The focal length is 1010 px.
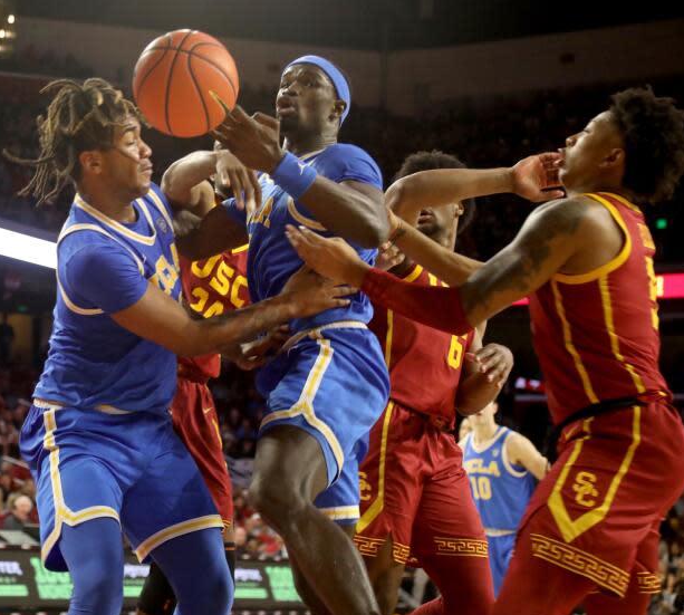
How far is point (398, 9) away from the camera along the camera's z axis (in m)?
21.7

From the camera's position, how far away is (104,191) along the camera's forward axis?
3.70 metres

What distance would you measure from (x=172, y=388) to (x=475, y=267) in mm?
1296

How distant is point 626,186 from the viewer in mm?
3405

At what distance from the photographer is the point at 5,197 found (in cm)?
1600

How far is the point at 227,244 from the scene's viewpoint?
4211mm

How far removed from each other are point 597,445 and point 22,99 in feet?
57.0

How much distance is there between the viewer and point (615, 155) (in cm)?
337

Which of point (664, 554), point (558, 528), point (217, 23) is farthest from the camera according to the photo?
point (217, 23)

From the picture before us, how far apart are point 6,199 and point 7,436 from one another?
476 centimetres

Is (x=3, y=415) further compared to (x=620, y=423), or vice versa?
(x=3, y=415)

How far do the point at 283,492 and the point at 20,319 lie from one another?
766 inches

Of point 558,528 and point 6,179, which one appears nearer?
point 558,528

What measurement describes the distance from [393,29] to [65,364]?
64.5 ft

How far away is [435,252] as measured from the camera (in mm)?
4036

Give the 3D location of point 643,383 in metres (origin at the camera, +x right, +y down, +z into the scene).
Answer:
(0.95, 0.24, 3.19)

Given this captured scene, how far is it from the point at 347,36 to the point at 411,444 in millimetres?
18707

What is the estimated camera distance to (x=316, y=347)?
345cm

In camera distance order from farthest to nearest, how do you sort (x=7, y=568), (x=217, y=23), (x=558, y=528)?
(x=217, y=23), (x=7, y=568), (x=558, y=528)

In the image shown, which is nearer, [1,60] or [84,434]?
[84,434]

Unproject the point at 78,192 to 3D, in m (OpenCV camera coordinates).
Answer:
(-0.98, -0.43, 3.75)

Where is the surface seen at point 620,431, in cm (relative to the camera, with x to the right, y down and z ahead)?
(87, 38, 313)

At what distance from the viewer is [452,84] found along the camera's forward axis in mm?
21508
